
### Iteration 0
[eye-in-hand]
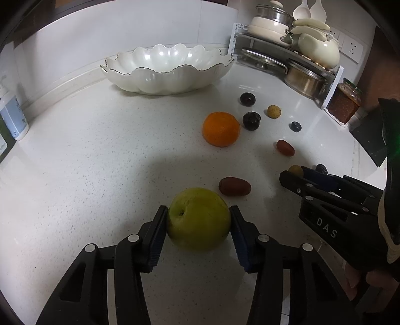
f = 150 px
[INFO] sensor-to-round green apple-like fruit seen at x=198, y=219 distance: 9 cm.
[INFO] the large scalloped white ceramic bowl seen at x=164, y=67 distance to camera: 34 cm.

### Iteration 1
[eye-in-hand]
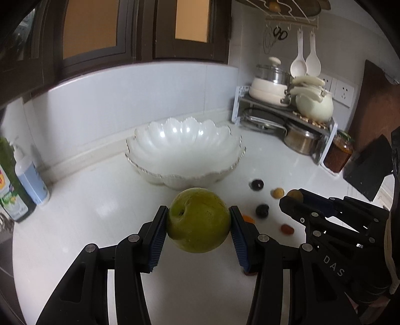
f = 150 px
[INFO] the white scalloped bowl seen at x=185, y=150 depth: 43 cm.

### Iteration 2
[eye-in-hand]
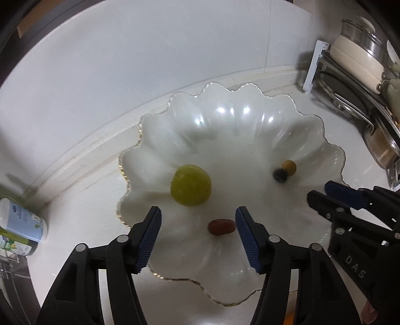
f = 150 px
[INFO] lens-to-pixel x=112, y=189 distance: 22 cm.
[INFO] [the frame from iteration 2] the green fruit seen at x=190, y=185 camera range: 16 cm.

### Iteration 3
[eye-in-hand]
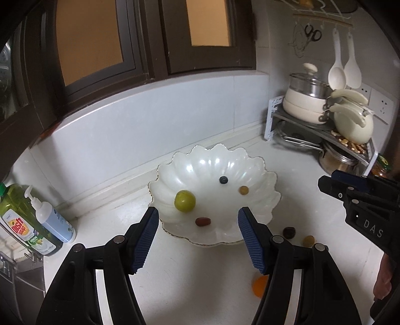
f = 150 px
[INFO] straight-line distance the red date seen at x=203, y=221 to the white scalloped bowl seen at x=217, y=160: 18 cm.

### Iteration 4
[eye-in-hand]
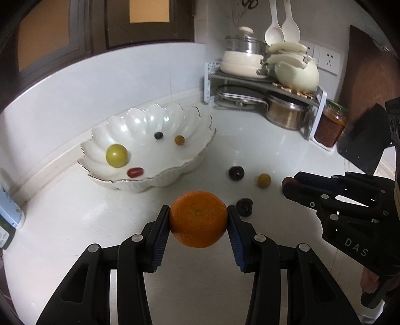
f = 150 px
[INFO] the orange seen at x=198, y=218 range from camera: 10 cm.
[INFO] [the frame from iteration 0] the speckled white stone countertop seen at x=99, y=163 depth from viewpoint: 16 cm.
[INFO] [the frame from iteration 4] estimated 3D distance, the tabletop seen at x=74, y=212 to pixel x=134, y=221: 14 cm.
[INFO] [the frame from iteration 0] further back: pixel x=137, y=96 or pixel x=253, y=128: Pixel x=137, y=96.
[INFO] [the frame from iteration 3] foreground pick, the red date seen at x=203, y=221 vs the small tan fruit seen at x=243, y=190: The red date.
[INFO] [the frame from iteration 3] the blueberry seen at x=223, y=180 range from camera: 39 cm.
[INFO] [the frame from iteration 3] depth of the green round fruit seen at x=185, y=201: 31 cm.
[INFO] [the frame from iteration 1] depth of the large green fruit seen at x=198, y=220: 9 cm.
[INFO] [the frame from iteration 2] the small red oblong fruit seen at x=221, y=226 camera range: 16 cm.
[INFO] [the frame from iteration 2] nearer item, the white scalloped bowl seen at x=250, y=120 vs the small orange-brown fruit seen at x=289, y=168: The small orange-brown fruit.
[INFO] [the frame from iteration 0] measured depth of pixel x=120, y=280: 4 cm.
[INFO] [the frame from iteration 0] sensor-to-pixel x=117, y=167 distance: 16 cm.
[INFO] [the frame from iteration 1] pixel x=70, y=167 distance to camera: 33 cm.
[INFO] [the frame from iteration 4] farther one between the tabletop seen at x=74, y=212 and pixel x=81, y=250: The tabletop seen at x=74, y=212.
